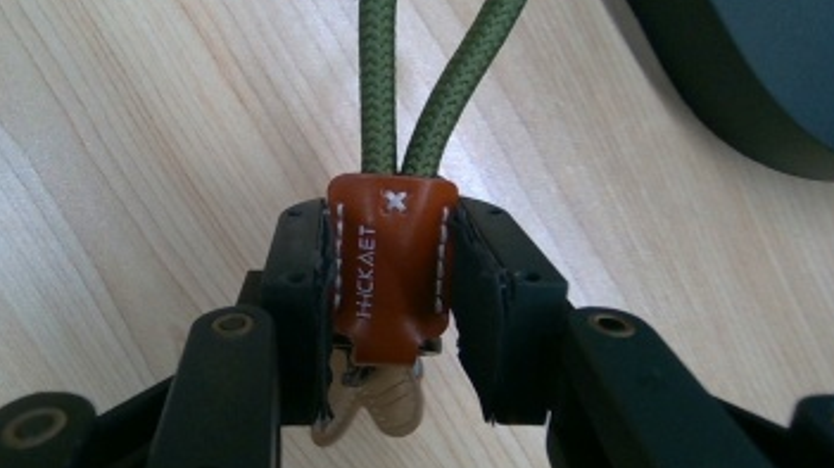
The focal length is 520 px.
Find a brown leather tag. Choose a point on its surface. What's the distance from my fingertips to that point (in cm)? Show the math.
Where the fingertips would meet: pixel (386, 250), depth ≈ 11.2 cm
Brown leather tag: pixel (390, 210), depth ≈ 8.4 cm
Ahead = object depth - fingertip depth = 8.4 - 11.2 = -2.8 cm
Right of the fingertips ≈ -0.2 cm
Down from the fingertips ≈ -0.9 cm
Distance = sqrt(ahead^2 + right^2 + down^2) = sqrt((-2.8)^2 + (-0.2)^2 + (-0.9)^2) = 2.9 cm
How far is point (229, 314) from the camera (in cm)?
7.3
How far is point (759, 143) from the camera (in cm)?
16.3
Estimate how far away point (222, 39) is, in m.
0.16
